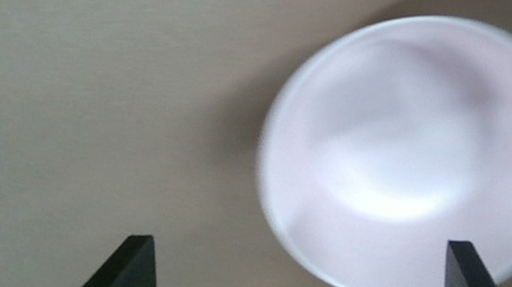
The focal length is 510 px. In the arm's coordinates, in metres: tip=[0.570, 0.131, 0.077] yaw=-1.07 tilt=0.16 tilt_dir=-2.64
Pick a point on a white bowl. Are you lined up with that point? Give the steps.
White bowl: at (426, 130)
Spot straight below the gripper: (307, 195)
Gap right in the picture ~ 0.052 m
Gap up in the picture ~ 0.022 m
Picture right, in the arm's axes = (cos(yaw), sin(yaw)) = (cos(-1.07), sin(-1.07)) = (0.480, -0.877)
Picture up, in the arm's axes = (-sin(yaw), cos(yaw)) = (0.877, 0.480)
Move = gap right * picture right + gap up * picture up = 0.052 * (0.480, -0.877) + 0.022 * (0.877, 0.480) = (0.044, -0.035) m
Target = tip + move = (0.570, 0.131) + (0.044, -0.035) = (0.614, 0.096) m
Length of the move = sqrt(0.044**2 + (-0.035)**2) = 0.056 m
Lined up (within 0.02 m)? 0.056 >= 0.02, so no
